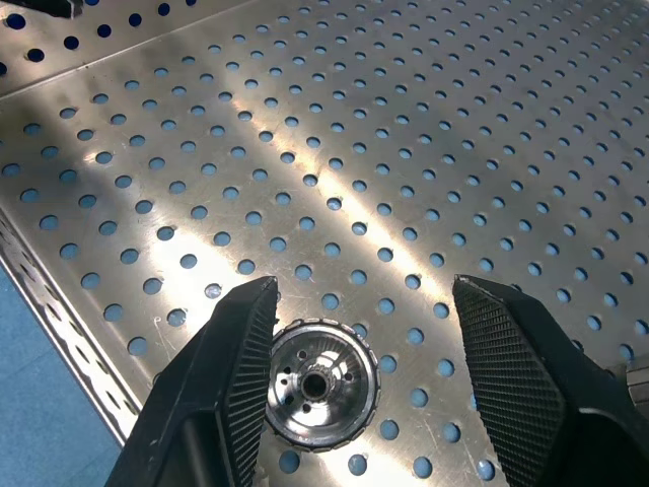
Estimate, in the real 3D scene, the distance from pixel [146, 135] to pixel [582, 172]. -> 22.5 centimetres
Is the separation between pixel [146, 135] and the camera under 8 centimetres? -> No
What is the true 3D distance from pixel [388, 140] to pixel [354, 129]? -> 1.9 centimetres
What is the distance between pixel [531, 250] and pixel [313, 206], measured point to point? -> 10.5 centimetres
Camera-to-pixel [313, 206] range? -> 18.3 centimetres
